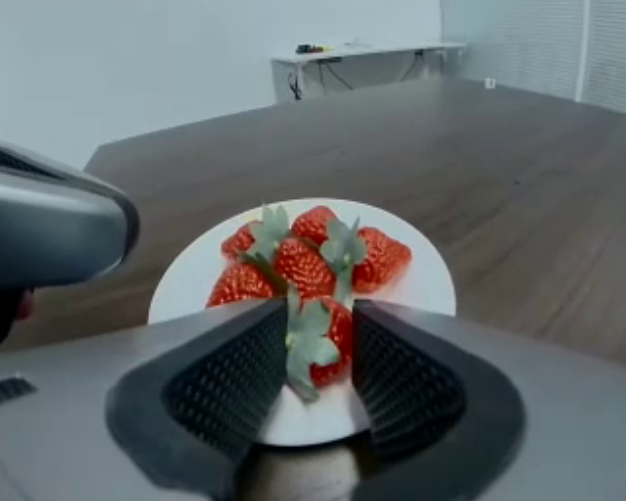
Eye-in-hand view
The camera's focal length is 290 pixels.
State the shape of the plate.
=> The plate is round.
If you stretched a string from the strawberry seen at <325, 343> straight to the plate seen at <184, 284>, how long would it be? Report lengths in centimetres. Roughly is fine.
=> approx. 9cm
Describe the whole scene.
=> A gripper with black textured fingers holds a strawberry over a white plate with more strawberries on it. The plate sits on a large brown wood-look table. Behind the table are a pale wall and a white surface with some cables hanging beneath it.
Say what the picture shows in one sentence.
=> A close-up view from a gripper shows it grasping a red strawberry with green leaves, with other strawberries on a white plate on a brown table.
